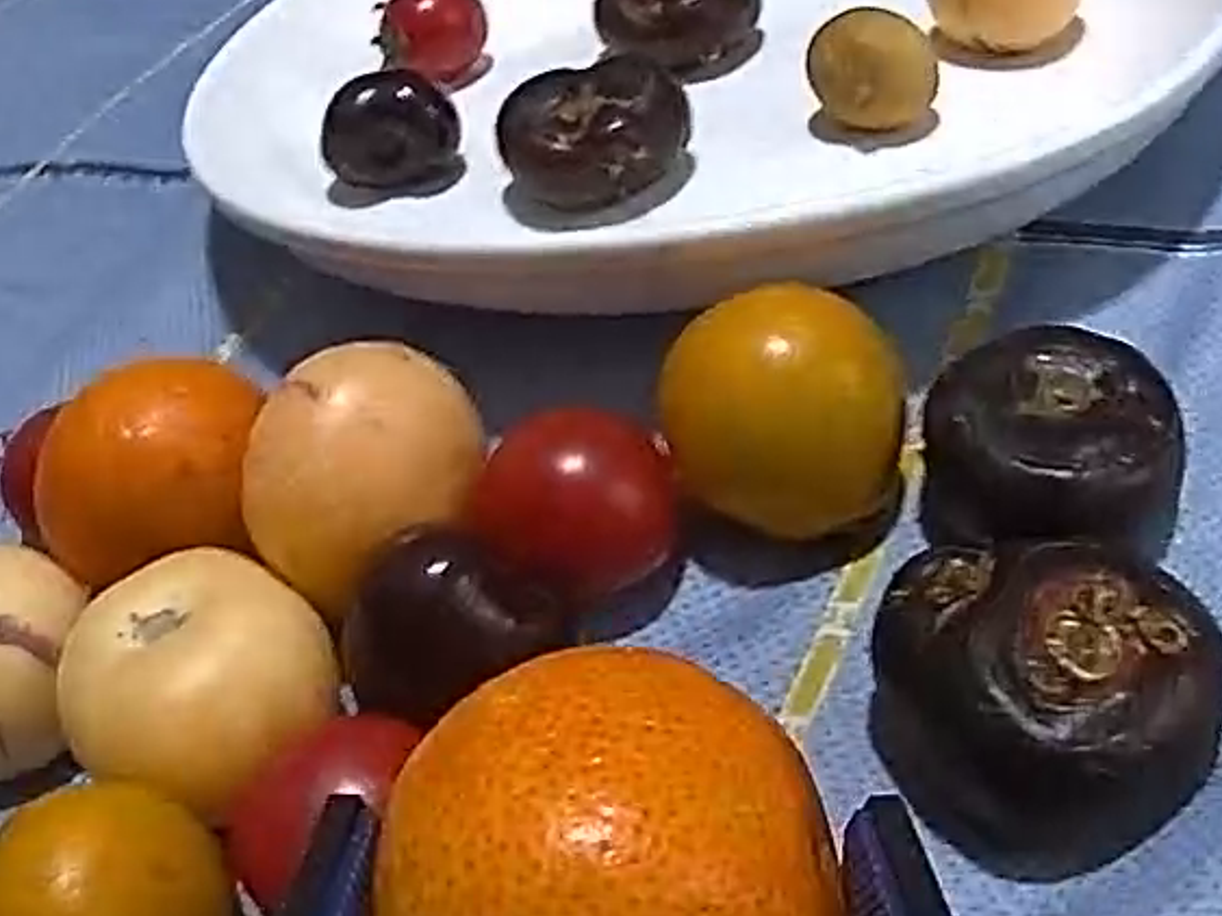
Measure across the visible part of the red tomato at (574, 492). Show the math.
Real size ≈ 3.1 cm
Edges: (496, 445), (674, 552)
Size in pixels = √((674 − 496)² + (552 − 445)²) = 208 px
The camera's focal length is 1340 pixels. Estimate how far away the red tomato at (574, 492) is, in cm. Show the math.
Depth = focal length × real size / size in pixels = 1340 × 3.1 / 208 = 20.0 cm
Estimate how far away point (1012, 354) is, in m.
0.199
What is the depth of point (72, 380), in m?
0.294
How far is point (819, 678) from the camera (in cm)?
19.0
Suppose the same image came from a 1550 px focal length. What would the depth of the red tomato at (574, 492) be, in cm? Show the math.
Depth = focal length × real size / size in pixels = 1550 × 3.1 / 208 = 23.1 cm
